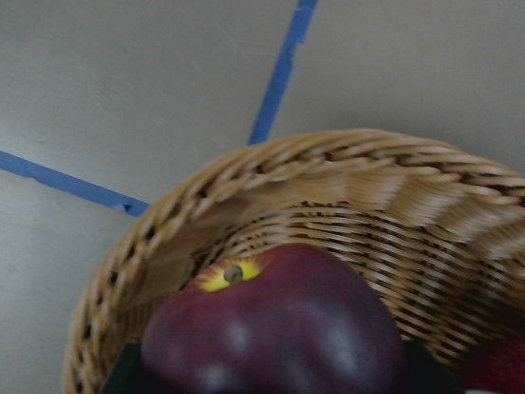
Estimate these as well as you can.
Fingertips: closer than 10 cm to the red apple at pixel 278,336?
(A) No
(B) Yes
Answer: B
